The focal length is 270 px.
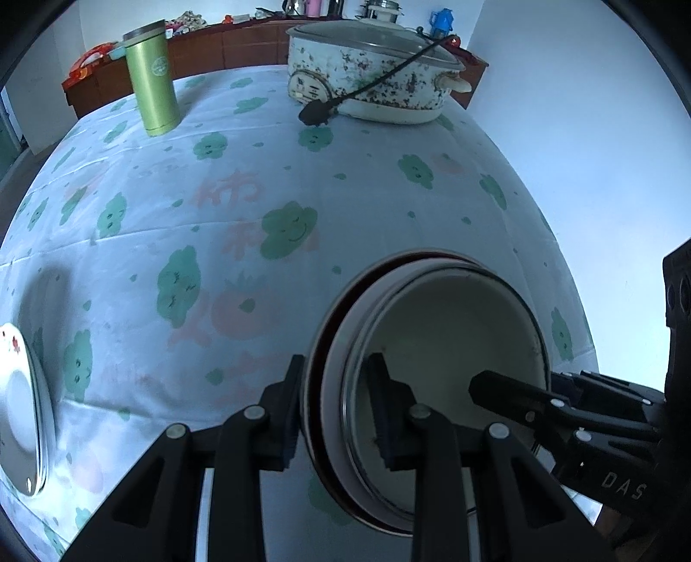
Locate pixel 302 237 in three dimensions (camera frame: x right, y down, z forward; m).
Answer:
(-0.030, -0.049, 0.220)

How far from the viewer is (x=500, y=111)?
1334 mm

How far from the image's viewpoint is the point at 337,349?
84 millimetres

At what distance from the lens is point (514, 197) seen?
1.006ft

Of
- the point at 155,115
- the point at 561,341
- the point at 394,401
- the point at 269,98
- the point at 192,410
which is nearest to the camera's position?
the point at 394,401

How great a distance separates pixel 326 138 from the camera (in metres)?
0.287

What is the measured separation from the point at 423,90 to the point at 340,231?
24.6 centimetres

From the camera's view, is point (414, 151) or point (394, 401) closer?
point (394, 401)

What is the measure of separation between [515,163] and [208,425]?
204.7cm

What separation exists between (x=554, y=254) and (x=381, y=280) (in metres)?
0.343

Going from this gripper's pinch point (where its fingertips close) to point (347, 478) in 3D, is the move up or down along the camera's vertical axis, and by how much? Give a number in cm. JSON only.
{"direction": "down", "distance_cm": 2.5}

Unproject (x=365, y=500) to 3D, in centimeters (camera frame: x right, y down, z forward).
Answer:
(0.9, 7.0, 7.1)

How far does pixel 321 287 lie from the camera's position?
20.4 cm

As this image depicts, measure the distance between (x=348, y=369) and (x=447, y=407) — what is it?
87mm

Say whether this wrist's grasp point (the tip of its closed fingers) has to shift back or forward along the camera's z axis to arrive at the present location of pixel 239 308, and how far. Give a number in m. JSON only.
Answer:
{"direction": "forward", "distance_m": 0.058}

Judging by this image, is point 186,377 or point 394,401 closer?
point 394,401

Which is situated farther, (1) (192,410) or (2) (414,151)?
(2) (414,151)

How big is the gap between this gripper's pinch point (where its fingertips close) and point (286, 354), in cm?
6.2

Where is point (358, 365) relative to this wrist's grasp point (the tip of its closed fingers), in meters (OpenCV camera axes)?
(0.007, -0.013, -0.048)

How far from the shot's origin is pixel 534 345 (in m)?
0.104

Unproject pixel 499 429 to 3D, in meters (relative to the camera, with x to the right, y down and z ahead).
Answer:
(0.050, 0.041, 0.063)

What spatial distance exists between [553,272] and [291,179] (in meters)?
0.343

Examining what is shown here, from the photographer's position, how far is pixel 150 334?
0.169m

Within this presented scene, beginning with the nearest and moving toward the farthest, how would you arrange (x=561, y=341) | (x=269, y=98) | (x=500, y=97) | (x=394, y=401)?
(x=394, y=401), (x=561, y=341), (x=269, y=98), (x=500, y=97)

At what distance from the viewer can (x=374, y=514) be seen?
69 millimetres

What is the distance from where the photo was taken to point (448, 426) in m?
0.068

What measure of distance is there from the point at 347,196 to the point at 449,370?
187 millimetres
